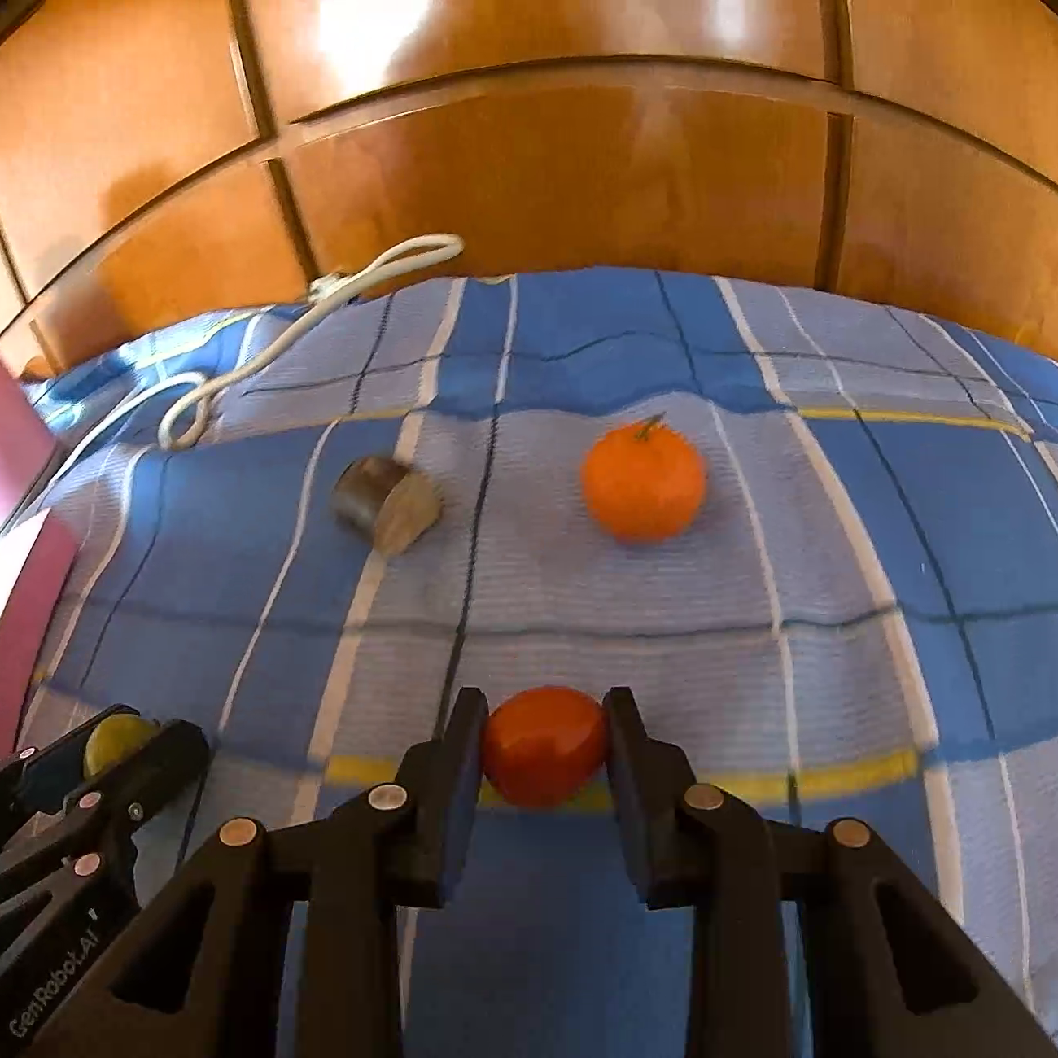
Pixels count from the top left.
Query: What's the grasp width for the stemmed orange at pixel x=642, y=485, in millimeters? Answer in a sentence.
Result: The span of the stemmed orange at pixel x=642, y=485 from edge to edge is 39 millimeters.
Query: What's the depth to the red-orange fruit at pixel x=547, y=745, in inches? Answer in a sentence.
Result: The estimated depth of the red-orange fruit at pixel x=547, y=745 from the camera is 4 inches.
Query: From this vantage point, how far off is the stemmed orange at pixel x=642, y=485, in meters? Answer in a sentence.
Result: In this image, the depth of the stemmed orange at pixel x=642, y=485 is roughly 0.14 meters.
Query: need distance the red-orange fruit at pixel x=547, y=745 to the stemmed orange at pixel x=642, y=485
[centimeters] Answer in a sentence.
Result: The Euclidean distance from the red-orange fruit at pixel x=547, y=745 to the stemmed orange at pixel x=642, y=485 measures 8 centimeters.
